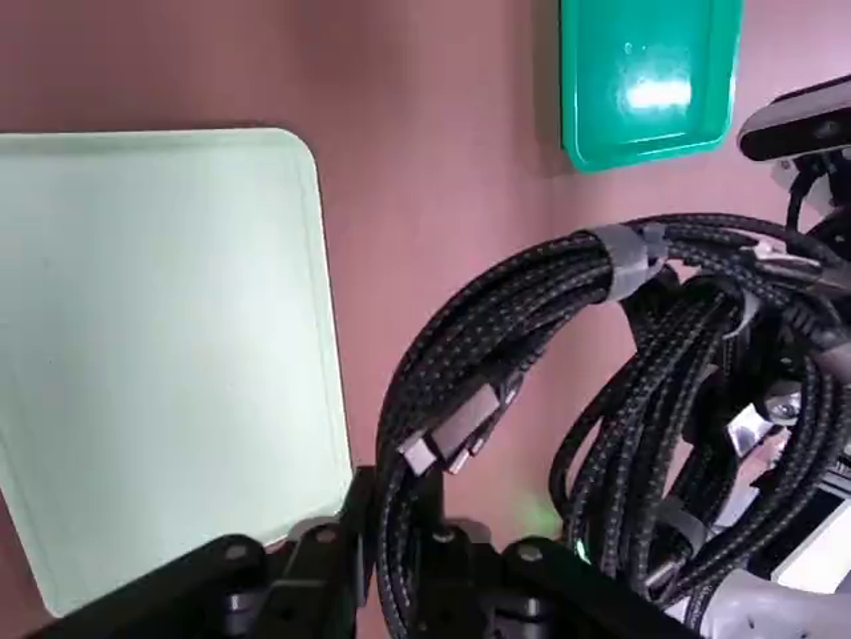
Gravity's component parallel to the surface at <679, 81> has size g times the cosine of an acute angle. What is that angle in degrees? 88 deg
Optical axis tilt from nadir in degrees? 34 deg
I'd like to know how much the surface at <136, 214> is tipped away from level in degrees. 1 deg
